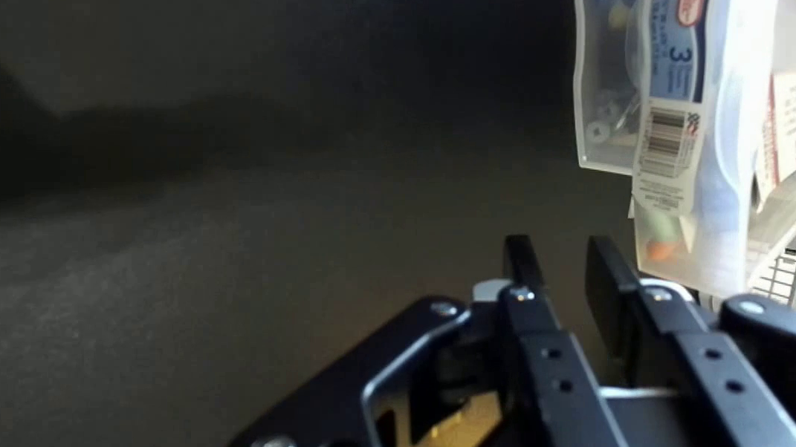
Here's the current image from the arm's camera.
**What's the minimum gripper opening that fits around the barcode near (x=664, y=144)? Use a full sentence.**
The barcode near (x=664, y=144) is approximately 1.4 cm in width.

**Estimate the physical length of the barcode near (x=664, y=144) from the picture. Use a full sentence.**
At its longest, the barcode near (x=664, y=144) measures roughly 2.4 cm.

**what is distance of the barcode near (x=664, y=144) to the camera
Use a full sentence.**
The estimated depth of the barcode near (x=664, y=144) from the camera is 19.9 cm.

